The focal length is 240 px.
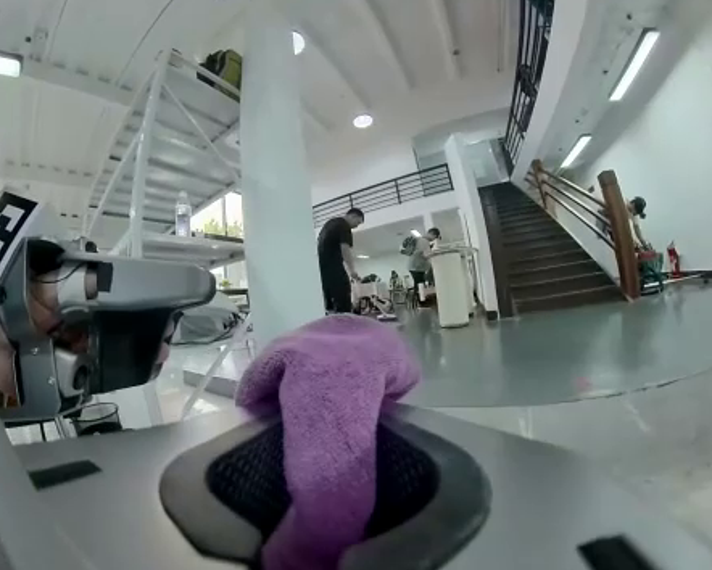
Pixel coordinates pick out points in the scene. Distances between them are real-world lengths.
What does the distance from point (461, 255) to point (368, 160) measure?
589.1 centimetres

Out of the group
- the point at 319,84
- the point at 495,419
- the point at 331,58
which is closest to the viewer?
the point at 495,419

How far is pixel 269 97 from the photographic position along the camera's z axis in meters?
0.940

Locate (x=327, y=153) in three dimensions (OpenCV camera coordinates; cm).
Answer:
(-89.7, -441.4, 753.0)

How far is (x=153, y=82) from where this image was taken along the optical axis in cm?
61.6

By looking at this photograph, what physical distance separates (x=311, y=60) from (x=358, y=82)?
1.472 metres

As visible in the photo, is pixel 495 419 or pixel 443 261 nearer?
pixel 495 419

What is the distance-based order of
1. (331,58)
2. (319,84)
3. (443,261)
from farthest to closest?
(319,84), (331,58), (443,261)

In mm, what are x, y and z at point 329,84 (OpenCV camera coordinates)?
(-608, -5256, 5262)

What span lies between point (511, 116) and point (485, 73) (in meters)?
2.563

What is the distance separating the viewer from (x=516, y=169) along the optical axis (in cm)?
461.5

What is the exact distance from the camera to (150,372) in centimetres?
15.6

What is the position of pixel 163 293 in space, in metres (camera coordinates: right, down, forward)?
(-0.133, 0.007, 0.140)

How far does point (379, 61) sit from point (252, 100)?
6.068 m

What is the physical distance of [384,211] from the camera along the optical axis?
6856mm

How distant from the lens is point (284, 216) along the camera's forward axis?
96.3 centimetres

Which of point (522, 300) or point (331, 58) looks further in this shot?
point (331, 58)

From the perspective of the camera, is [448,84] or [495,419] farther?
[448,84]

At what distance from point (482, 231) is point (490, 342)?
126.5 cm

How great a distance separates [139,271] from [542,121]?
14.733ft

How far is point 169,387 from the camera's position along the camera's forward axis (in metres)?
1.455

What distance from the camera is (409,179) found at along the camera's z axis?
6.677m

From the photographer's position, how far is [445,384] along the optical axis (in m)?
1.005
